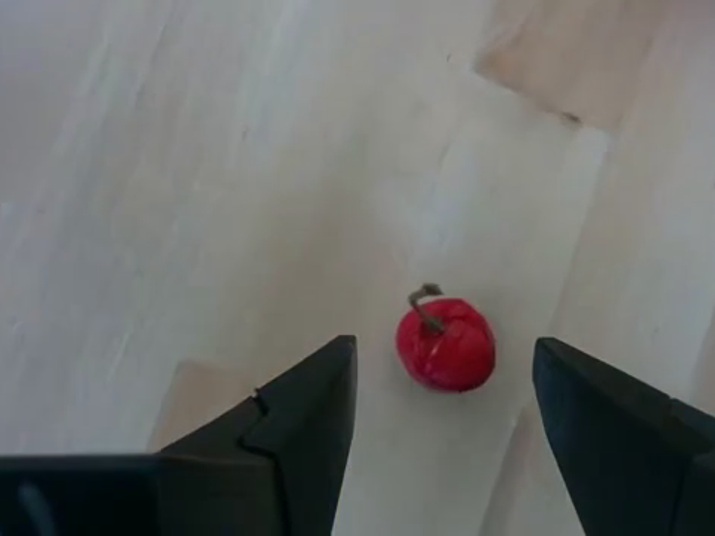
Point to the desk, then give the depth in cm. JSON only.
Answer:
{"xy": [148, 177], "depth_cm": 15.0}

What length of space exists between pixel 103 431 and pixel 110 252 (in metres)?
0.052

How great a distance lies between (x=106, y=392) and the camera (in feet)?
0.482

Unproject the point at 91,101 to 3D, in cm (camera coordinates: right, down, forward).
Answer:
(-7.7, -4.9, 14.9)

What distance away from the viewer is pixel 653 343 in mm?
164

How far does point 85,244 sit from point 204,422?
0.063m

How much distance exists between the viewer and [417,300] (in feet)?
0.507

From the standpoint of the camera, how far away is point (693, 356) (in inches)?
6.50

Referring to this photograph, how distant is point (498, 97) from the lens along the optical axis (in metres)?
0.161

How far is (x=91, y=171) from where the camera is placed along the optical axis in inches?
5.84

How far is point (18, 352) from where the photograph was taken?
0.145m

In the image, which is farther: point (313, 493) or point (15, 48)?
point (15, 48)

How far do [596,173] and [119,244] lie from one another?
157 millimetres

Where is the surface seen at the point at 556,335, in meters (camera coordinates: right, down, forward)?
(0.069, 0.024, 0.162)

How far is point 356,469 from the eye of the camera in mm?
154

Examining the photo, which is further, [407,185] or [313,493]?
[407,185]

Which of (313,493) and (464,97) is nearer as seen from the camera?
(313,493)
